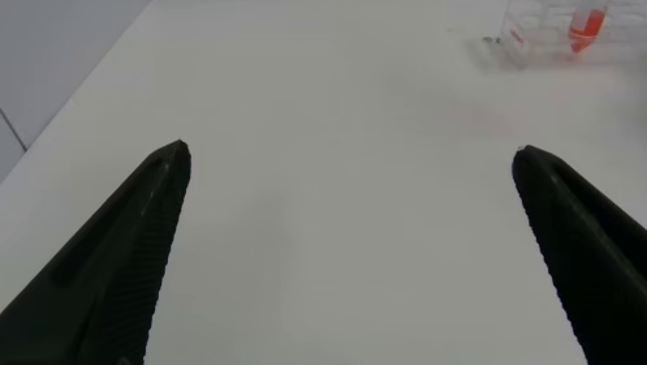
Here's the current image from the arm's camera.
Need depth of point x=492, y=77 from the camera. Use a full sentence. Looking through the camera, point x=492, y=77 is about 437mm away.
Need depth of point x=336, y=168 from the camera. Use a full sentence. Looking through the camera, point x=336, y=168 is about 346mm away.
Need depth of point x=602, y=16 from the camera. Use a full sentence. Looking through the camera, point x=602, y=16 is about 436mm away.
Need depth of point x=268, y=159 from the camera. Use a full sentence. Looking through the camera, point x=268, y=159 is about 355mm away.
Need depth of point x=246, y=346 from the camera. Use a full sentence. Looking through the camera, point x=246, y=346 is about 244mm away.
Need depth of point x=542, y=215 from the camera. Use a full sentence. Looking through the camera, point x=542, y=215 is about 102mm away.
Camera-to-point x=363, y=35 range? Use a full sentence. Along the camera's viewing axis, point x=363, y=35 is 508mm out.
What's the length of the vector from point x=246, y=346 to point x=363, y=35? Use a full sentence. The distance from point x=246, y=346 to point x=363, y=35 is 390mm.
